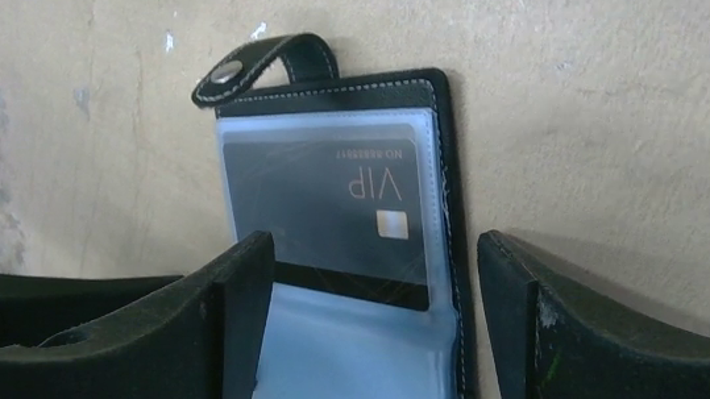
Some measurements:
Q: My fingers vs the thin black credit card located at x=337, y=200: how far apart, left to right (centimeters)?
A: 1.3 centimeters to the left
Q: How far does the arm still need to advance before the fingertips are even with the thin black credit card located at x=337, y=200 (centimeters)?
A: 2.2 centimeters
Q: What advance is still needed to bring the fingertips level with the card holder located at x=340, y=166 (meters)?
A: 0.028 meters
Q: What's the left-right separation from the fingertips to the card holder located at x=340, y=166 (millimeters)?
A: 11 millimeters to the left
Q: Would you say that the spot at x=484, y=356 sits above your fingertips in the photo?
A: no
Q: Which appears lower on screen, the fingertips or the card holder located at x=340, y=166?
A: the fingertips
